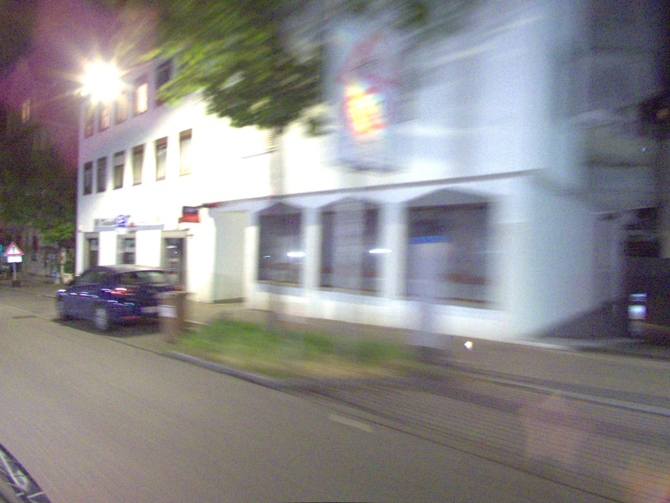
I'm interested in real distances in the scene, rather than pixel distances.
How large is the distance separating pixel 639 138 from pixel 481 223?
13.1 ft

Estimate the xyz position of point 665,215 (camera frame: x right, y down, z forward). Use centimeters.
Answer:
(2049, -216, 2600)

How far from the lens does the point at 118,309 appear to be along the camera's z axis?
29.2 feet

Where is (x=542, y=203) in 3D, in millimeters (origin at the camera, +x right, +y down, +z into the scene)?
(3960, -892, 8002)

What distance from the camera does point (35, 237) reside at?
2712 cm

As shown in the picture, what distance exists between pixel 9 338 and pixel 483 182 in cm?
1002

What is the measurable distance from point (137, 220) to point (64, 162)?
10.3 m

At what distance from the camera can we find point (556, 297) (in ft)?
29.2

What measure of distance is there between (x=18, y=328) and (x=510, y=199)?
11.3 m

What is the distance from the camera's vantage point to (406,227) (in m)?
8.78

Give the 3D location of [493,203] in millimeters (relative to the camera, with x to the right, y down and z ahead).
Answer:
(2894, -852, 7655)

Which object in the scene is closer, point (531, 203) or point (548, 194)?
point (531, 203)

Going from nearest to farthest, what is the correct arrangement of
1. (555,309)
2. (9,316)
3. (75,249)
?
(555,309) < (9,316) < (75,249)

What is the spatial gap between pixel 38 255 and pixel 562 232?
1167 inches

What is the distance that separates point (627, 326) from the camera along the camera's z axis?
18328 millimetres

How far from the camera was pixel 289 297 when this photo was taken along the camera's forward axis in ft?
36.6

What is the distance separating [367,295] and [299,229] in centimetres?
308

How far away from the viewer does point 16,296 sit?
19.3 metres

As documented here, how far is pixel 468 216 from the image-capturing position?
7.95 meters

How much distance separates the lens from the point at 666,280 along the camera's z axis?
2052 centimetres

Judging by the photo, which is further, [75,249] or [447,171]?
[75,249]

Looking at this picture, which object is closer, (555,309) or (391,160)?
(391,160)

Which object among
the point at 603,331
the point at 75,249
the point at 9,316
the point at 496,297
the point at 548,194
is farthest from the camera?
the point at 75,249
